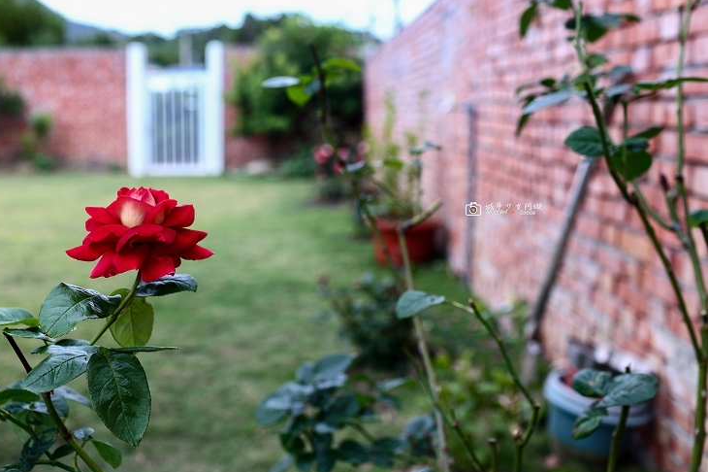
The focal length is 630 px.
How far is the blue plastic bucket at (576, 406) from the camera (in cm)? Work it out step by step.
Edges: (543, 381), (652, 418)
Real span: about 30.5 cm
Span in pixels = sqrt((652 - 543)^2 + (418 - 381)^2) = 115 px
Distance from the camera = focal length * real span / span in pixels = 630 * 30.5 / 115 = 167.1 cm
